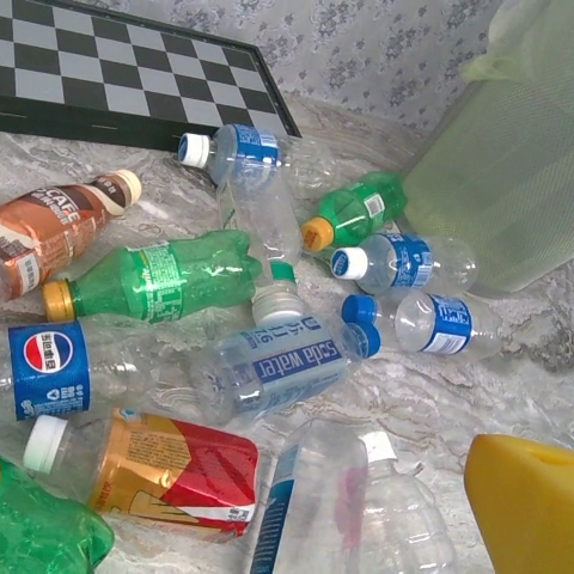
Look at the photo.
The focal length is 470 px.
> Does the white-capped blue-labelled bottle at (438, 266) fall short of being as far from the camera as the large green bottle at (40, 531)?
no
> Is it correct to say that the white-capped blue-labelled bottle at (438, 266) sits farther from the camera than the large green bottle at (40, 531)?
yes
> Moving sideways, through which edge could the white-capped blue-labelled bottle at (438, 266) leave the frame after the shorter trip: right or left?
right
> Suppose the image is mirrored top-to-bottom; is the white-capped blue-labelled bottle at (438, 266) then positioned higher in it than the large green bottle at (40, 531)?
no
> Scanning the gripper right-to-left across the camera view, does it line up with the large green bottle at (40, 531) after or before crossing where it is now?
after
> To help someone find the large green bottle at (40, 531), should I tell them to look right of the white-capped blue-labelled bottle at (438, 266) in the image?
no
